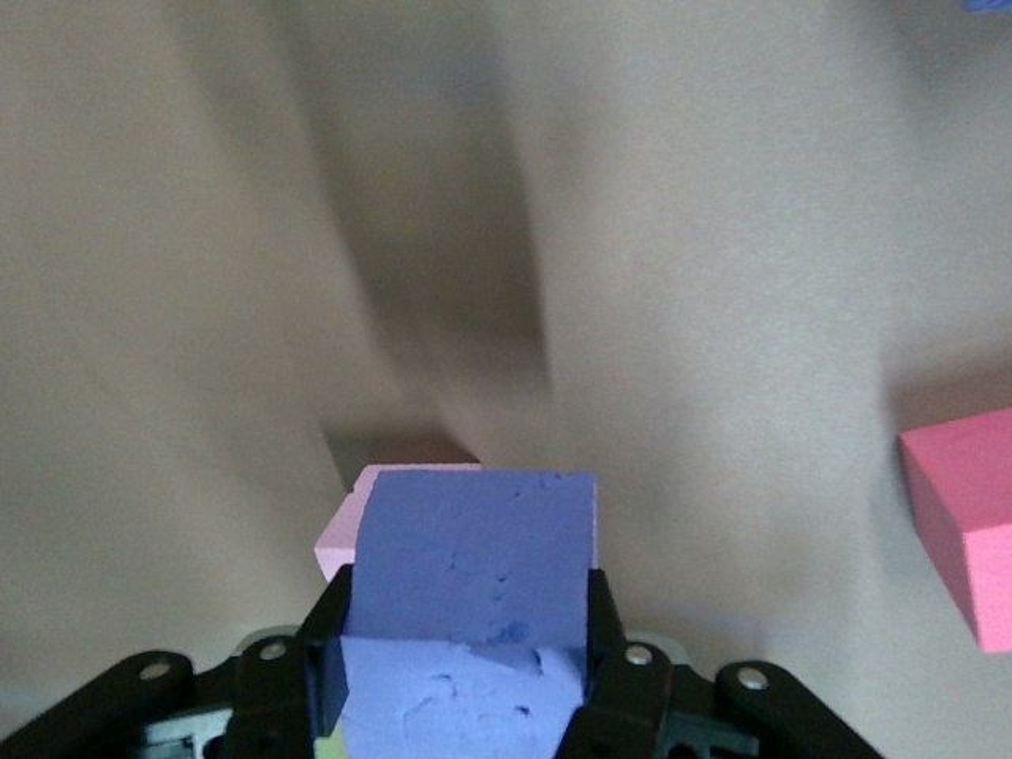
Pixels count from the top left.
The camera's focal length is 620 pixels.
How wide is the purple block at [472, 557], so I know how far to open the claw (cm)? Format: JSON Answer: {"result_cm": 5.5}
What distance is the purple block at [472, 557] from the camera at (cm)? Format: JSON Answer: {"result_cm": 14.0}
